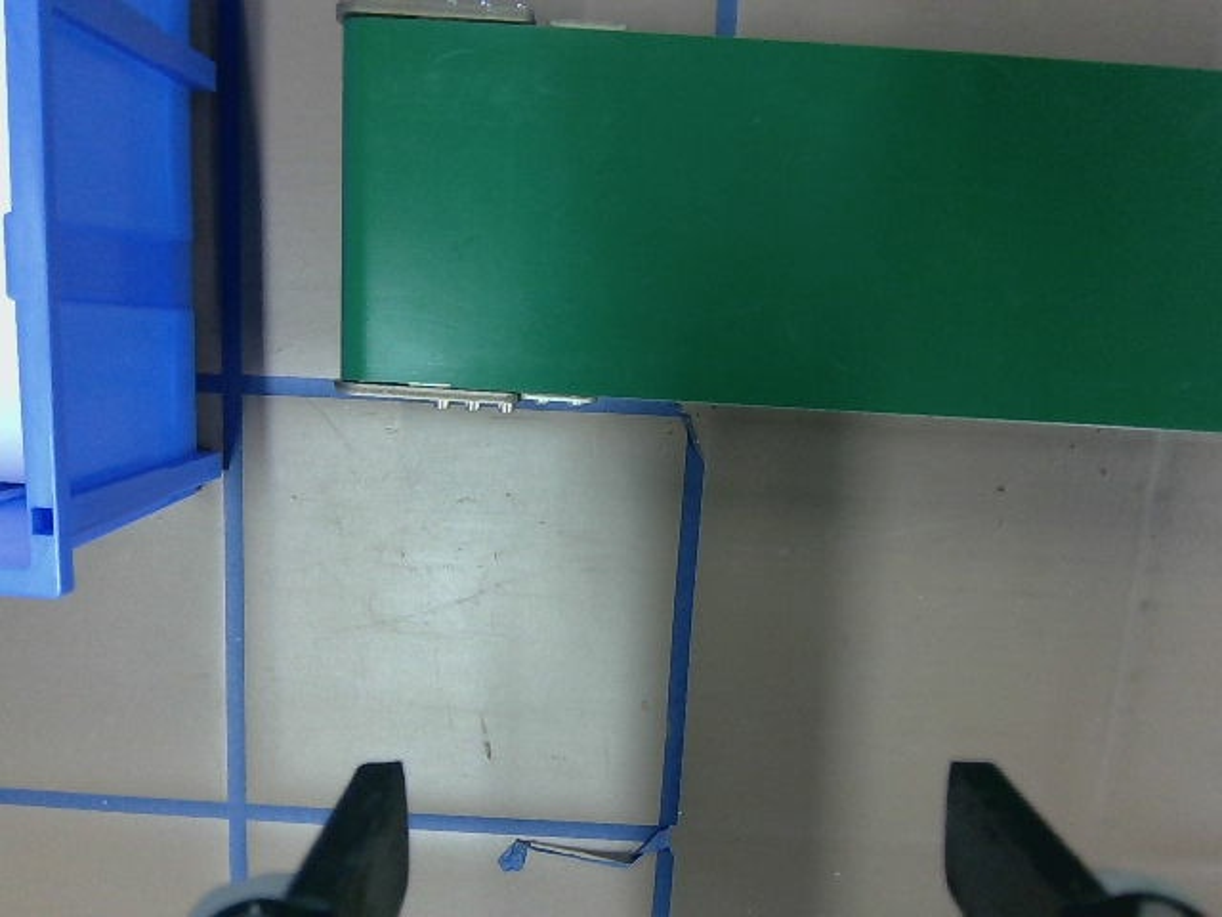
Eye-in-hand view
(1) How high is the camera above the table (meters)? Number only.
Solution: 0.451
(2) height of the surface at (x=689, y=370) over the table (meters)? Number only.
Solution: 0.068
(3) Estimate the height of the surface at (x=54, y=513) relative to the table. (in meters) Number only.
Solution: 0.137
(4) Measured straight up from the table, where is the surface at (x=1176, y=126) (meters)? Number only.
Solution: 0.068
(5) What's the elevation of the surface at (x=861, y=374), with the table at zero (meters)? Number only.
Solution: 0.068
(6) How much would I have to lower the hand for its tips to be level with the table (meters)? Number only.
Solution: 0.302
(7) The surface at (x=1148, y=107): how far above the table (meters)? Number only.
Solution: 0.067
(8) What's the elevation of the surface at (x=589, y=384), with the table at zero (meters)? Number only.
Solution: 0.069
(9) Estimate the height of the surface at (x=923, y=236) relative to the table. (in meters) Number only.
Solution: 0.067
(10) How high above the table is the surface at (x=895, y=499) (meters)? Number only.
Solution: 0.000
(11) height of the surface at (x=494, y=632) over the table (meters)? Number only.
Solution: 0.000
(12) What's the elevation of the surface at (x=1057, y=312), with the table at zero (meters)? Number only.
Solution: 0.068
